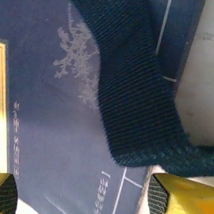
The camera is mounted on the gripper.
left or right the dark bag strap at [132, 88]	Right
